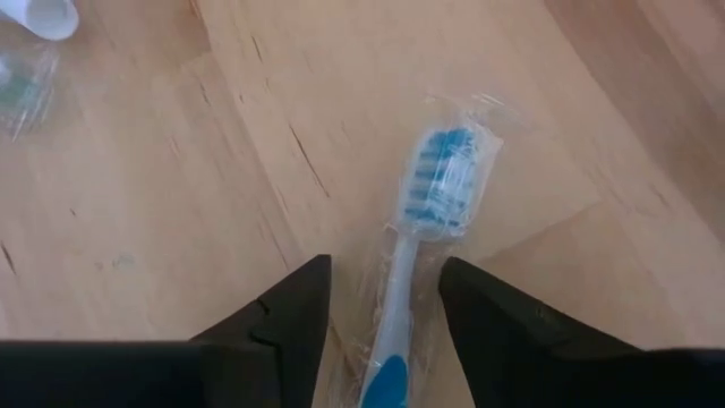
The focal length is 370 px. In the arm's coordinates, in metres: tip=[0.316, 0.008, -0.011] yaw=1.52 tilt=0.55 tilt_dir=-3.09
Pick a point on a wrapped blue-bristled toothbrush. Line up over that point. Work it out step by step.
Wrapped blue-bristled toothbrush: pixel (425, 215)
Where the gripper would land: (395, 269)
Offset right in the image ≈ 0.009 m
Offset up in the image ≈ 0.016 m
Image right, in the arm's axes = (cos(yaw), sin(yaw)) = (cos(1.52), sin(1.52)) = (0.051, 0.999)
Image up, in the arm's axes = (-sin(yaw), cos(yaw)) = (-0.999, 0.051)
Move = offset right × image right + offset up × image up = 0.009 × (0.051, 0.999) + 0.016 × (-0.999, 0.051) = (-0.016, 0.010) m
New position = tip + move = (0.316, 0.008) + (-0.016, 0.010) = (0.300, 0.018) m
Distance to move = √((-0.016)² + 0.010²) = 0.019 m
Lined up before the move (within 0.02 m)? 0.019 < 0.02, so yes
